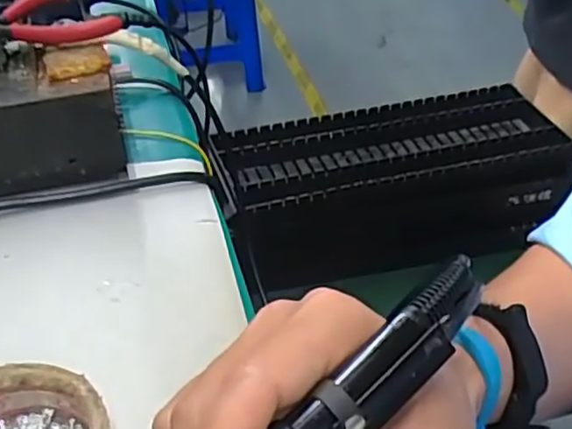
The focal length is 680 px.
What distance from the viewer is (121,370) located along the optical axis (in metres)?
0.35

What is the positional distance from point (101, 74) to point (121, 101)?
0.371 ft

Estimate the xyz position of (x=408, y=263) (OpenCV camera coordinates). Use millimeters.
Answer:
(141, 56, 790)

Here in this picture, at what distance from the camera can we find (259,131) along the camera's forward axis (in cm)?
76.6

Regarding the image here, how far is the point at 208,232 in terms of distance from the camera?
0.44 metres

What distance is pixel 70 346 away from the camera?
364 millimetres

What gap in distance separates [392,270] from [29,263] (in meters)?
0.47

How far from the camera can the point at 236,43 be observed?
6.053 feet

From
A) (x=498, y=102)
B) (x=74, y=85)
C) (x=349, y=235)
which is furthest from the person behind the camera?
(x=498, y=102)

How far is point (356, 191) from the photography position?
0.71 meters

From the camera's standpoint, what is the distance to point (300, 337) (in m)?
0.21

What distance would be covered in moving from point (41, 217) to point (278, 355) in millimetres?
278

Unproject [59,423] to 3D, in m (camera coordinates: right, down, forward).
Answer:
(-0.110, 0.101, 0.326)

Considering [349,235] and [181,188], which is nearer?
[181,188]

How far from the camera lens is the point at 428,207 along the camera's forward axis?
30.91 inches

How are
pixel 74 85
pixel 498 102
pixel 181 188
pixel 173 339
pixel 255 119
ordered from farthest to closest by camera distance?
pixel 255 119 → pixel 498 102 → pixel 181 188 → pixel 74 85 → pixel 173 339

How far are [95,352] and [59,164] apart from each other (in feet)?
0.45

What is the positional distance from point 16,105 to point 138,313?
0.15m

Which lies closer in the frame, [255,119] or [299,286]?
[299,286]

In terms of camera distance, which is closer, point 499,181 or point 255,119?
point 499,181

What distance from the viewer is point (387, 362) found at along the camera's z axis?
21.5cm

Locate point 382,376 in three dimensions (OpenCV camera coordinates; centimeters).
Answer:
(3.0, 5.1, 21.4)

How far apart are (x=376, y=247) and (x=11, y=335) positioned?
0.47m
